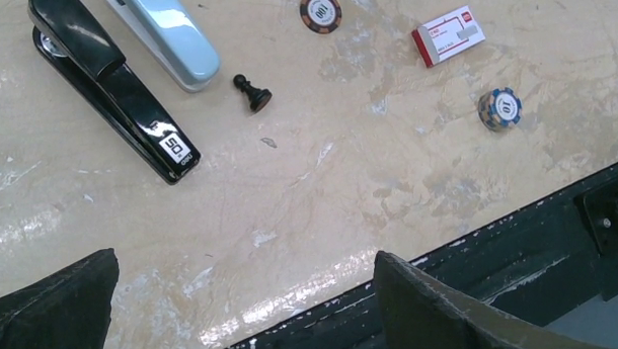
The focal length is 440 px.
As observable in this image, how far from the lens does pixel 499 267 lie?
434 millimetres

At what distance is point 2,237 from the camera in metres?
0.28

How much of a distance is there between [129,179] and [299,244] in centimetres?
14.5

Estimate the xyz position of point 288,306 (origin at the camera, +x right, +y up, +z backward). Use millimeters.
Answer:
(-18, -107, -350)

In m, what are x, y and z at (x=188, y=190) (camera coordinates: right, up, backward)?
(-0.094, -0.013, -0.332)

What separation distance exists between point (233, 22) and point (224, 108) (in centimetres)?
7.5

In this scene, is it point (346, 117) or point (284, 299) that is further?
point (346, 117)

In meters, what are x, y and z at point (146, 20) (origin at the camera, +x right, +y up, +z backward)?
(-0.113, 0.106, -0.294)

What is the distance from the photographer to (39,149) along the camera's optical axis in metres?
0.29

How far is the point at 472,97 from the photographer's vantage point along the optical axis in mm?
453

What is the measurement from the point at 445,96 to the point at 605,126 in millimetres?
220

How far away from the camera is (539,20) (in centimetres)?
50.3

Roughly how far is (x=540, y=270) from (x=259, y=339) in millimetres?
293

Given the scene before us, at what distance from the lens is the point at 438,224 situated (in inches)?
16.43

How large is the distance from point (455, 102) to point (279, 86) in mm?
183

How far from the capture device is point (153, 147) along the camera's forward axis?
288 millimetres

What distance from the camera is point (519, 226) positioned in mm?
451

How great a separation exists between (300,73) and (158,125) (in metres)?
0.14

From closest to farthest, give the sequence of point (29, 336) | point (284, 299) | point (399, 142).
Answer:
point (29, 336)
point (284, 299)
point (399, 142)

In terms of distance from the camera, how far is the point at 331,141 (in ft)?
1.26

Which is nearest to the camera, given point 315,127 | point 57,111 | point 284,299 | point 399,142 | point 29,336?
point 29,336

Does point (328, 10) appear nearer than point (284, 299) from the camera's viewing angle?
No

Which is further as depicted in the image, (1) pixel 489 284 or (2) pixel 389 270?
(1) pixel 489 284
